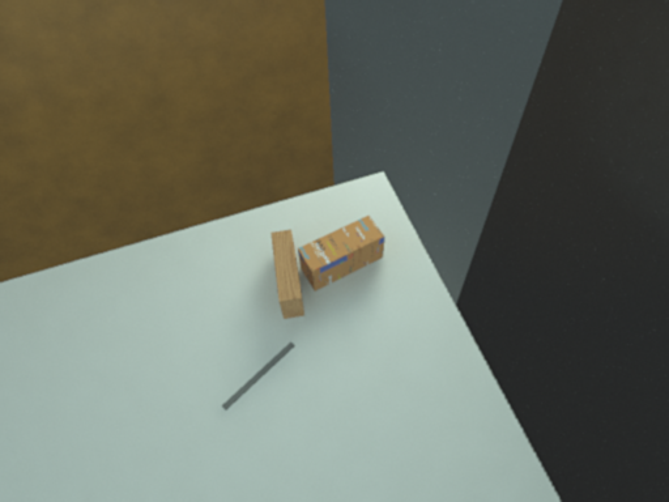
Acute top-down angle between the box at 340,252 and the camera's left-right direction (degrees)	29
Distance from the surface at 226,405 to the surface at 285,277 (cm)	19.6
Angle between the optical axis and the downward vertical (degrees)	33
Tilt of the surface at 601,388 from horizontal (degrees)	90
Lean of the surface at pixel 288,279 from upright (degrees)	90
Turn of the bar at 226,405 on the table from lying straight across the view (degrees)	46
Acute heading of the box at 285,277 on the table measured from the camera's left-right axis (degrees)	81
